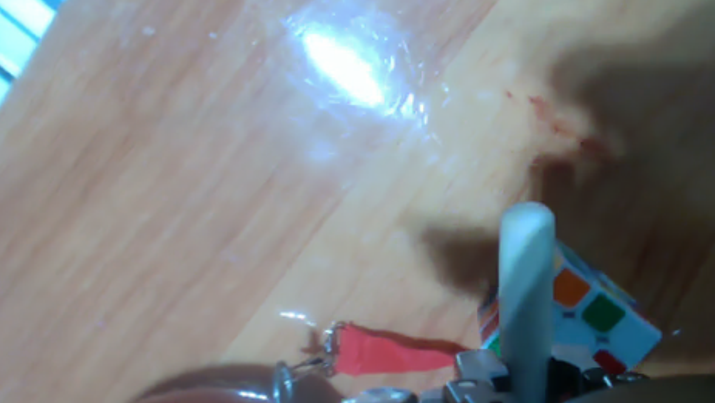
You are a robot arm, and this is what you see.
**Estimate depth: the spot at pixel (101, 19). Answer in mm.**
approx. 350 millimetres

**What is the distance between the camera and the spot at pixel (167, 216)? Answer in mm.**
approx. 366 millimetres

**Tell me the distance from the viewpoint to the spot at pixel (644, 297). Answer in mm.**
approx. 345 millimetres

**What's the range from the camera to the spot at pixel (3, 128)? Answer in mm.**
approx. 367 millimetres

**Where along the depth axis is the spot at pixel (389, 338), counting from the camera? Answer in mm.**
approx. 364 millimetres

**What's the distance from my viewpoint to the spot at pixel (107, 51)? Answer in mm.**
approx. 353 millimetres

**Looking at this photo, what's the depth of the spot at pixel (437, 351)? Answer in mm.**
approx. 360 millimetres

